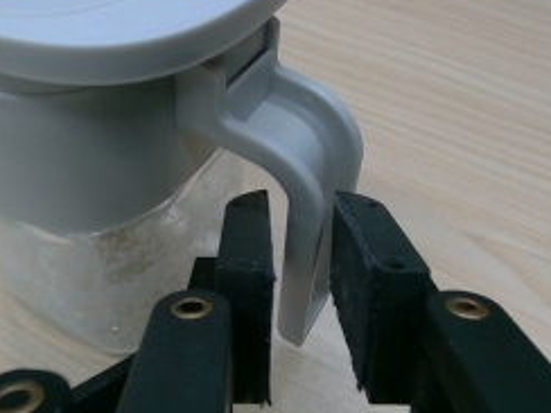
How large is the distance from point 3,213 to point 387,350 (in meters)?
0.071

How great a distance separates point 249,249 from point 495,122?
0.204m

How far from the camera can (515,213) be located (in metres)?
0.209

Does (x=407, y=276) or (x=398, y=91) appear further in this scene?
(x=398, y=91)

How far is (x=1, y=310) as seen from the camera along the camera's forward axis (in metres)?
0.155

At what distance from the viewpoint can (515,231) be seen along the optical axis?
7.97 inches

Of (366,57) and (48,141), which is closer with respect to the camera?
(48,141)

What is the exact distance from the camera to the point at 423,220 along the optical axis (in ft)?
0.658

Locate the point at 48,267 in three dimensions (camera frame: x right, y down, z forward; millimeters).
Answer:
(-57, 15, 121)

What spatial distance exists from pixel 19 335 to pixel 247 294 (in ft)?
0.364

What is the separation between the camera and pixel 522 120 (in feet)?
0.817

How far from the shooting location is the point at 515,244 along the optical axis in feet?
0.650

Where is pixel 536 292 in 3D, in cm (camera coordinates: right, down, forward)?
(9.7, 3.2, 18.5)

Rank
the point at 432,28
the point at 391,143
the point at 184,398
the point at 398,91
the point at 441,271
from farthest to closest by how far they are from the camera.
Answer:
the point at 432,28
the point at 398,91
the point at 391,143
the point at 441,271
the point at 184,398

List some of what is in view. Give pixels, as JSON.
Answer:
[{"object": "pitcher handle", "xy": [301, 156]}]

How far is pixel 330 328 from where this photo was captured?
166 mm

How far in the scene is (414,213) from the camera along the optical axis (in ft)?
0.664

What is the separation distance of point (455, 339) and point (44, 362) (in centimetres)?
12.9
